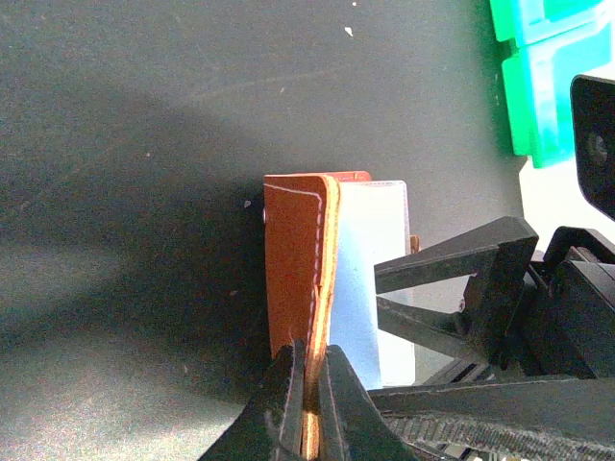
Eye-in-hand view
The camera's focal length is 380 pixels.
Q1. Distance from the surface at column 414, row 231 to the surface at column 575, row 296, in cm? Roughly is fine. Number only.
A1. 14

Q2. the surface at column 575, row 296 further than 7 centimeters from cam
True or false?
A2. True

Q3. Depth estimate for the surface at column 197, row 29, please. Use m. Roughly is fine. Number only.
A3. 0.14

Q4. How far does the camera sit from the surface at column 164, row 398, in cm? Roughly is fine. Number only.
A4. 13

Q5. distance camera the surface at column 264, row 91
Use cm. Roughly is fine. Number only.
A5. 16

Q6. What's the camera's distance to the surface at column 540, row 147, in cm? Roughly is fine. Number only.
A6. 37

